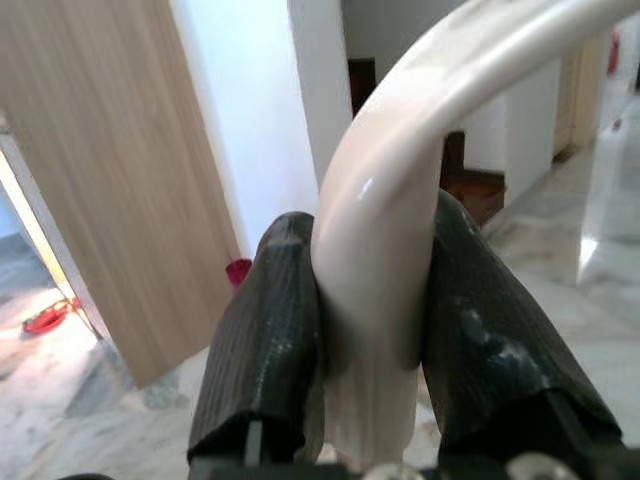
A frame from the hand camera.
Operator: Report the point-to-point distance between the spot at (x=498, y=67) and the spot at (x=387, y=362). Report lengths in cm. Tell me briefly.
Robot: Around 6.2cm.
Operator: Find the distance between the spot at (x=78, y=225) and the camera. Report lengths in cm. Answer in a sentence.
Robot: It's roughly 96.0cm from the lens.
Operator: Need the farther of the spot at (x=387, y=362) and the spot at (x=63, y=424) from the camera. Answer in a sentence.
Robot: I'd go with the spot at (x=63, y=424).
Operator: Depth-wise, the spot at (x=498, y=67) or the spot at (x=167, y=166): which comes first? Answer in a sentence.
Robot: The spot at (x=498, y=67) is nearer the lens.
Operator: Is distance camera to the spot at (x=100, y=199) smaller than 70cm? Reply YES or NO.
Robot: NO.
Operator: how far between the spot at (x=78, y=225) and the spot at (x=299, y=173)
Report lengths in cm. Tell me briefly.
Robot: 54.4cm or so.
